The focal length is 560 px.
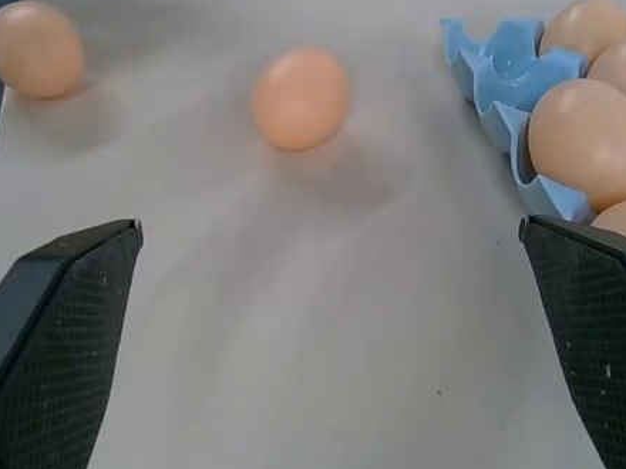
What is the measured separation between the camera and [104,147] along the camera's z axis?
0.806 ft

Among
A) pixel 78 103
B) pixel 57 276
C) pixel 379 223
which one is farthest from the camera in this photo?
pixel 78 103

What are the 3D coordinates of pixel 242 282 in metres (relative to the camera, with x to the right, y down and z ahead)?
(-0.025, 0.016, 0.199)

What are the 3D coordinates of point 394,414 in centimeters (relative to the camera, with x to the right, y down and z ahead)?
(2.4, 5.2, 17.0)

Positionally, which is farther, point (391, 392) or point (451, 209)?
point (451, 209)

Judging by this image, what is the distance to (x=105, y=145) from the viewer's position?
24.7 centimetres

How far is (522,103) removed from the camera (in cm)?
26.1

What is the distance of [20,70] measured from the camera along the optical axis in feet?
0.818

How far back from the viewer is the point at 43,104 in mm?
262

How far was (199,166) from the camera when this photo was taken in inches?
9.48

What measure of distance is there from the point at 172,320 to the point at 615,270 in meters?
0.141

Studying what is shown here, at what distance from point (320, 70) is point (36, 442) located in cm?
20.2

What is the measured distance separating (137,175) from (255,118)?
0.056m

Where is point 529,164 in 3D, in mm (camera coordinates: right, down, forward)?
(87, -29, 226)

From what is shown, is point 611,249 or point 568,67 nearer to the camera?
point 611,249

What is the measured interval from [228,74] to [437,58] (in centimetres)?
12.3

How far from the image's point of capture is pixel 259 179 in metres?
0.238

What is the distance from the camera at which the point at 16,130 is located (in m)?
0.247

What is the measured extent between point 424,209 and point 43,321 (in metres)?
0.186

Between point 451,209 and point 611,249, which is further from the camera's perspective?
point 451,209

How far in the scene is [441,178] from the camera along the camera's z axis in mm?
248

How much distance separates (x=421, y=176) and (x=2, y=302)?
0.202 m

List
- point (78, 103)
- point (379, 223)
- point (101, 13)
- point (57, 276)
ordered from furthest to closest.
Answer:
point (101, 13), point (78, 103), point (379, 223), point (57, 276)
